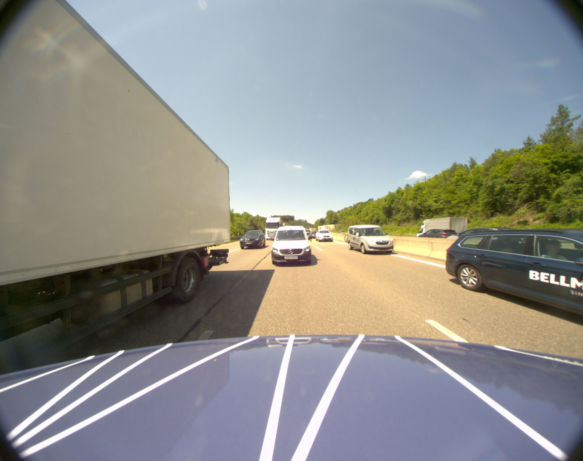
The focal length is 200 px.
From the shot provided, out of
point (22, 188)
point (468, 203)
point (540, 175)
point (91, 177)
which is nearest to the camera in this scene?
point (22, 188)

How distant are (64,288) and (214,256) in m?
5.15

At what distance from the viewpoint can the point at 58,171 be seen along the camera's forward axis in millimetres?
2025

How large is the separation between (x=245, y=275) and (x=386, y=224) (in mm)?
78374

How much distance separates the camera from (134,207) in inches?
118

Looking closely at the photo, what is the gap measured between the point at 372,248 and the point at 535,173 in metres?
39.9

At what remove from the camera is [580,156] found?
27.9 metres

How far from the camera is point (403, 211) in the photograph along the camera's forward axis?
226ft

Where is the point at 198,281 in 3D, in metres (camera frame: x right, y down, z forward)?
(-2.37, 1.24, 5.18)

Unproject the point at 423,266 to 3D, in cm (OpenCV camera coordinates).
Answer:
(563, 144, 883)

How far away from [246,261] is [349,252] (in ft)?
23.6

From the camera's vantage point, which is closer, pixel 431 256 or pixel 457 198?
pixel 431 256

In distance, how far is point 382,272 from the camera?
782cm

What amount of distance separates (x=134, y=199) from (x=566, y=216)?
4363cm

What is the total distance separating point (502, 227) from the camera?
1313 inches

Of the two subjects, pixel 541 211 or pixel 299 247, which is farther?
pixel 541 211

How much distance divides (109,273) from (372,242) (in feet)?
38.7

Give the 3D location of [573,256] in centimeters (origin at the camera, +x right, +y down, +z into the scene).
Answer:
(430, 37, 313)

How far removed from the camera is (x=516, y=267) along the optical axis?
3.80m

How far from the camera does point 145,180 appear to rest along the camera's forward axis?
3246mm

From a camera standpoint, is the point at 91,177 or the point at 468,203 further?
the point at 468,203

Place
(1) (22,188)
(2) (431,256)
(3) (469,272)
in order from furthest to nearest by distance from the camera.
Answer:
(2) (431,256) → (3) (469,272) → (1) (22,188)

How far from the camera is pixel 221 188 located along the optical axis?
6812 mm
